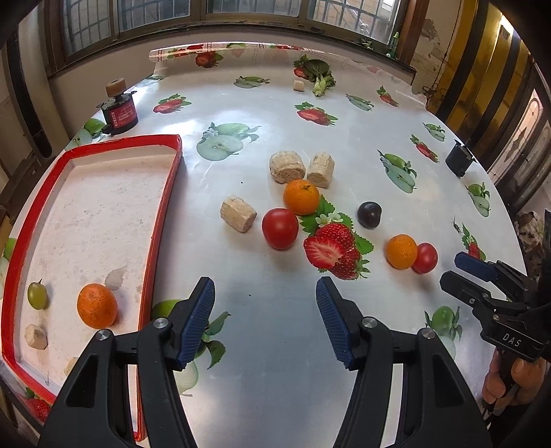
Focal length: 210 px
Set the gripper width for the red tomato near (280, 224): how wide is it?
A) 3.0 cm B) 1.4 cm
A) 3.0 cm
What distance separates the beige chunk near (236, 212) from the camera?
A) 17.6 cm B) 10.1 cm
A) 17.6 cm
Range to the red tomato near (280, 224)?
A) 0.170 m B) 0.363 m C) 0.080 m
A) 0.170 m
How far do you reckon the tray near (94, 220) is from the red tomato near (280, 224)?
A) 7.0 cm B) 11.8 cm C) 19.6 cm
C) 19.6 cm
